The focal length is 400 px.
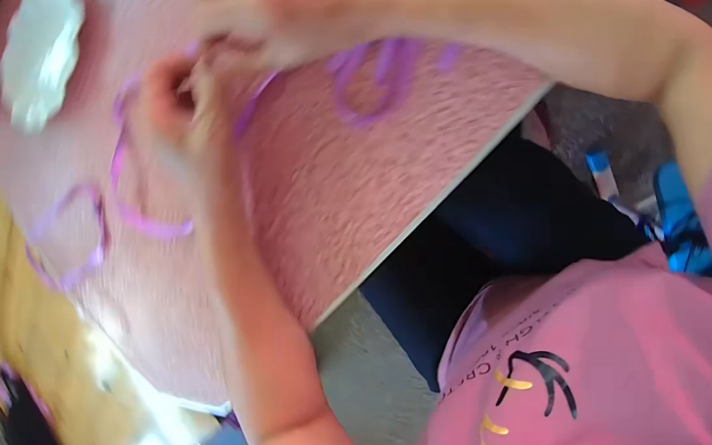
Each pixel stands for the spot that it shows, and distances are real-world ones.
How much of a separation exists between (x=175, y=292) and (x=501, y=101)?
1.155 ft

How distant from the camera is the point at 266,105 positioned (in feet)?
1.014

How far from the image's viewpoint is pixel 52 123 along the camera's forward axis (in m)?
0.360

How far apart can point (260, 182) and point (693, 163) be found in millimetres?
331

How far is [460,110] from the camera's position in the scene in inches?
11.03

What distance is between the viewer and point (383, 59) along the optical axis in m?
0.280

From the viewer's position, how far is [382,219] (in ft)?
1.019

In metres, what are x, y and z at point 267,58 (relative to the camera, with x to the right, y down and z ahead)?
(-0.058, -0.105, 0.236)

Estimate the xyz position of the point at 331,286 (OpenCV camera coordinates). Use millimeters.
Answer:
(-21, 54, 335)

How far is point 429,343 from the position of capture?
0.502 m

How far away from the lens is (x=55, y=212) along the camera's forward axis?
39.3 centimetres

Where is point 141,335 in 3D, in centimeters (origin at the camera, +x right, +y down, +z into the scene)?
(-25.1, 13.3, 40.3)

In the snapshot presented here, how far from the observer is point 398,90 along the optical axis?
0.284 m

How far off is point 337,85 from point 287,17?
93mm

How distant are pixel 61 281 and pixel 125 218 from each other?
0.600ft

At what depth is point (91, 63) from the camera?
0.333 metres
